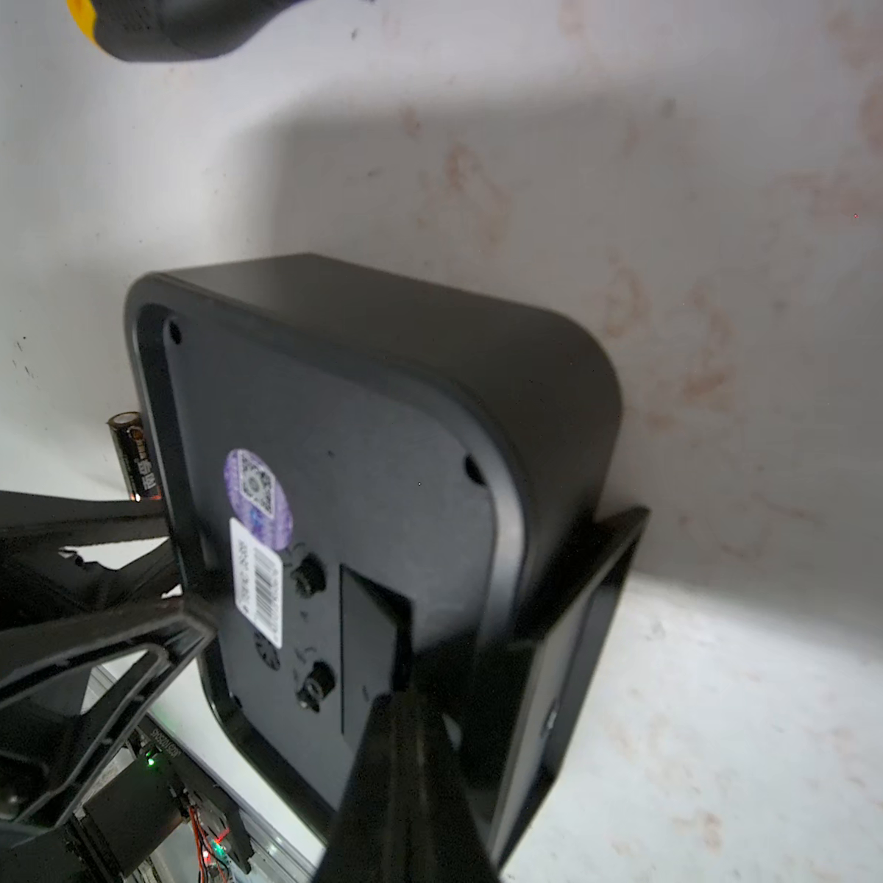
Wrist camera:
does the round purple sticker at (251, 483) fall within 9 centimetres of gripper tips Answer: yes
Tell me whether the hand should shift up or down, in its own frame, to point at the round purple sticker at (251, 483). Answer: It's up in the gripper's frame.
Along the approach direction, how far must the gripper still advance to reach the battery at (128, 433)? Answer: That'd be 4.9 inches.
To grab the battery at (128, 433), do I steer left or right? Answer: Looks like left.
